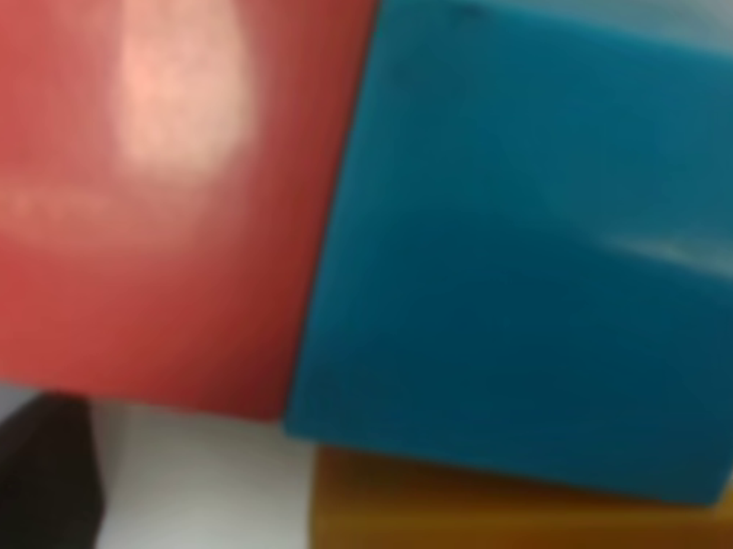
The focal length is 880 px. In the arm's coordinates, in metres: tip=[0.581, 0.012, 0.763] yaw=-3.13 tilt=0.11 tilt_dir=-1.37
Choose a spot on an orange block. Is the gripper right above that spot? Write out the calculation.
Orange block: at (501, 509)
Going straight down, the gripper lands at: (403, 421)
Offset right in the image ≈ 0.009 m
Offset up in the image ≈ 0.006 m (measured parallel to the ground, though from here the point appears below the landing spot)
Image right, in the arm's axes = (cos(yaw), sin(yaw)) = (cos(-3.13), sin(-3.13)) = (-1.000, -0.012)
Image up, in the arm's axes = (-sin(yaw), cos(yaw)) = (0.012, -1.000)
Move = offset right * image right + offset up * image up = 0.009 * (-1.000, -0.012) + 0.006 * (0.012, -1.000) = (-0.009, -0.006) m
New position = tip + move = (0.581, 0.012) + (-0.009, -0.006) = (0.572, 0.006) m
Distance to move = sqrt((-0.009)^2 + (-0.006)^2) = 0.011 m
Lined up (within 0.02 m)? 0.011 < 0.02, so yes
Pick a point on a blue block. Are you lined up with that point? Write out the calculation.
Blue block: at (583, 221)
Going straight down, the gripper lands at: (403, 421)
Offset right in the image ≈ 0.014 m
Offset up in the image ≈ 0.039 m
Image right, in the arm's axes = (cos(yaw), sin(yaw)) = (cos(-3.13), sin(-3.13)) = (-1.000, -0.012)
Image up, in the arm's axes = (-sin(yaw), cos(yaw)) = (0.012, -1.000)
Move = offset right * image right + offset up * image up = 0.014 * (-1.000, -0.012) + 0.039 * (0.012, -1.000) = (-0.014, -0.039) m
New position = tip + move = (0.581, 0.012) + (-0.014, -0.039) = (0.567, -0.027) m
Distance to move = sqrt((-0.014)^2 + (-0.039)^2) = 0.041 m
Lined up (within 0.02 m)? 0.041 >= 0.02, so no
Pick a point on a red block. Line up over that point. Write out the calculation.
Red block: at (138, 66)
Going straight down, the gripper lands at: (403, 421)
Offset right in the image ≈ -0.024 m
Offset up in the image ≈ 0.051 m
Image right, in the arm's axes = (cos(yaw), sin(yaw)) = (cos(-3.13), sin(-3.13)) = (-1.000, -0.012)
Image up, in the arm's axes = (-sin(yaw), cos(yaw)) = (0.012, -1.000)
Move = offset right * image right + offset up * image up = -0.024 * (-1.000, -0.012) + 0.051 * (0.012, -1.000) = (0.025, -0.051) m
New position = tip + move = (0.581, 0.012) + (0.025, -0.051) = (0.606, -0.039) m
Distance to move = sqrt(0.025^2 + (-0.051)^2) = 0.057 m
Lined up to begin with (within 0.02 m)? 0.057 >= 0.02, so no
